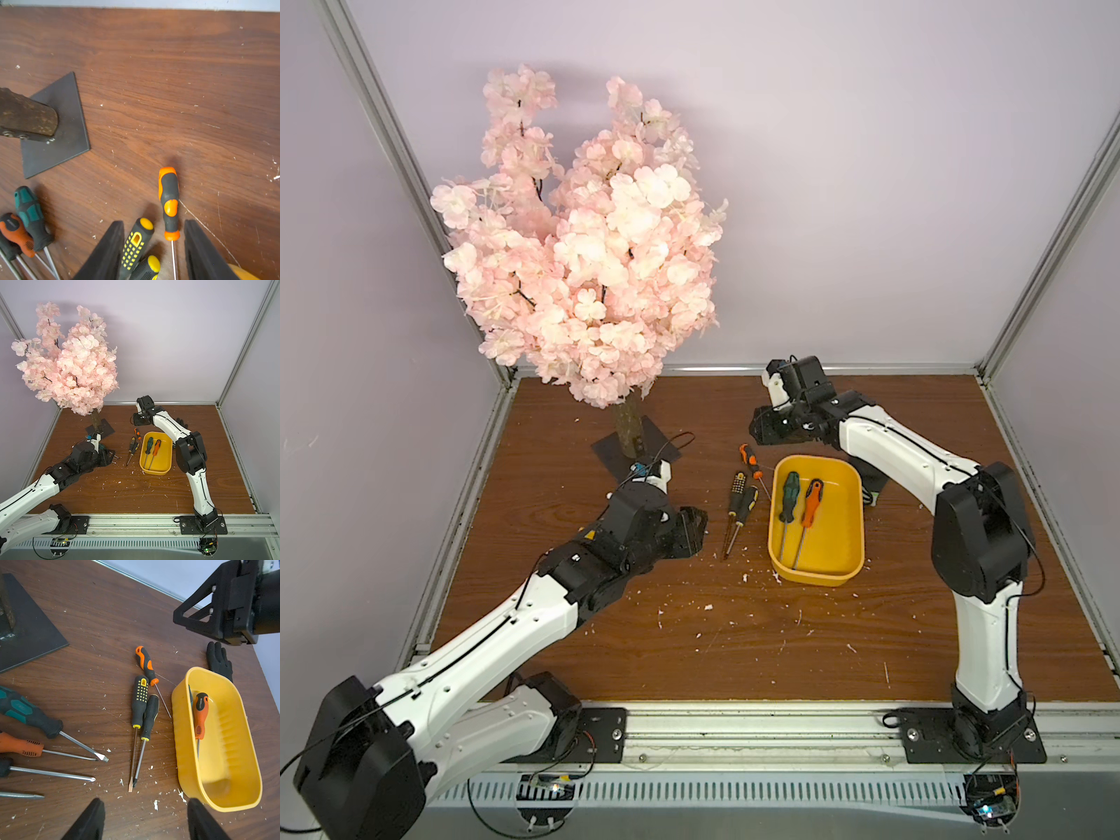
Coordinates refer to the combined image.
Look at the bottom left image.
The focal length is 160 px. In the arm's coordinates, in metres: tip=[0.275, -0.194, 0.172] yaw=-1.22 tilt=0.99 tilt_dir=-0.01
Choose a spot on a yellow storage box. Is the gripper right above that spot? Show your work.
Yellow storage box: at (183, 744)
Going straight down, the gripper lands at: (91, 793)
Gap right in the picture ≈ 0.141 m
Gap up in the picture ≈ 0.072 m
Picture right, in the arm's axes = (cos(yaw), sin(yaw)) = (cos(-1.22), sin(-1.22)) = (0.344, -0.939)
Picture up, in the arm's axes = (-sin(yaw), cos(yaw)) = (0.939, 0.344)
Move = gap right * picture right + gap up * picture up = 0.141 * (0.344, -0.939) + 0.072 * (0.939, 0.344) = (0.116, -0.108) m
Target = tip + move = (0.275, -0.194) + (0.116, -0.108) = (0.391, -0.302) m
Distance to move = sqrt(0.116^2 + (-0.108)^2) = 0.158 m
Lined up (within 0.02 m)? 0.158 >= 0.02, so no
